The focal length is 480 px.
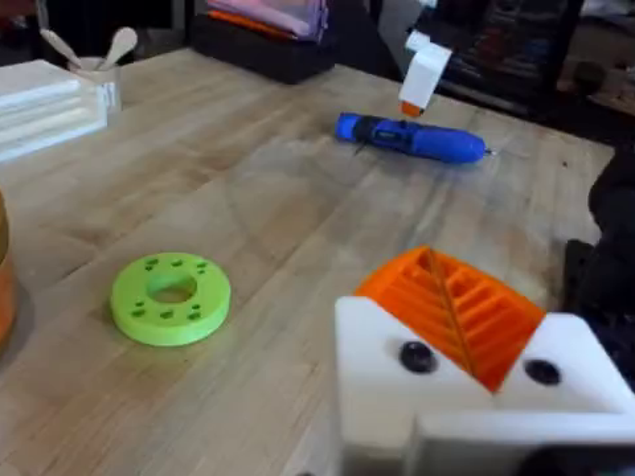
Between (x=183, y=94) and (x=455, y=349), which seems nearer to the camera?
(x=455, y=349)

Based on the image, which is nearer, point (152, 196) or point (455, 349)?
point (455, 349)

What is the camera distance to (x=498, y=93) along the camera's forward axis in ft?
5.566

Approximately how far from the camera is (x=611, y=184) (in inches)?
16.06

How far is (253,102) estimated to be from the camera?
2.444 ft

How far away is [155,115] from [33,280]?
339 mm

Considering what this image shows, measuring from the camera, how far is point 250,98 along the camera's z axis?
75.4 cm

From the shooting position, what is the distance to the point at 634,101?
1.742 metres

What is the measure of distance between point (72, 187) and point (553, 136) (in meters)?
0.750

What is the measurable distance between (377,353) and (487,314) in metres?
0.039

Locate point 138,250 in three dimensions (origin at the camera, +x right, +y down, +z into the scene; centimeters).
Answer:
(-15.9, 1.1, 42.5)

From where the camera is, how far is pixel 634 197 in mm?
385

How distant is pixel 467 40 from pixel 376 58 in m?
1.377

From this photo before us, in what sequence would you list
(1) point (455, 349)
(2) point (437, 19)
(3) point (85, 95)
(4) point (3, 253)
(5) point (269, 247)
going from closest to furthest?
(1) point (455, 349) < (4) point (3, 253) < (5) point (269, 247) < (2) point (437, 19) < (3) point (85, 95)

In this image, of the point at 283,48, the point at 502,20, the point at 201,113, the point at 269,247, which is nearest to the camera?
the point at 269,247

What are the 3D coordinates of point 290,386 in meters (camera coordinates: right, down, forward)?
(-0.019, 0.104, 0.335)

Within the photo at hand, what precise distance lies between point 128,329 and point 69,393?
0.055 metres

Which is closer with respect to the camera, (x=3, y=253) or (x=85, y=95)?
(x=3, y=253)

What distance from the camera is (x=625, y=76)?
1.762m

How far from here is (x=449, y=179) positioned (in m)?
0.639

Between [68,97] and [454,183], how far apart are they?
19.22 inches

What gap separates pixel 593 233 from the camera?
1.917 ft

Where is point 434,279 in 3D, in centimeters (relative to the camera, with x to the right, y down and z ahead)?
(3.6, 1.3, 14.7)
